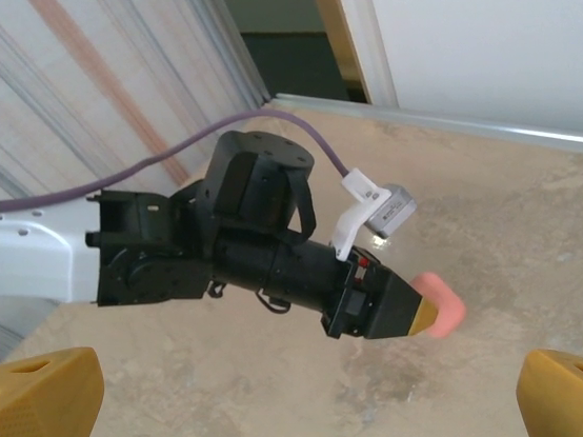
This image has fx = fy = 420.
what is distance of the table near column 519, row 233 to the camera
It's 456 mm away.
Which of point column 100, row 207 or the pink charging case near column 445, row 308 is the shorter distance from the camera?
Point column 100, row 207, by the look of it.
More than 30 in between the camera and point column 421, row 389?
No.
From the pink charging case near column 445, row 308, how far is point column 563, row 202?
~221 mm
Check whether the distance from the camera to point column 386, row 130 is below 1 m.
Yes.
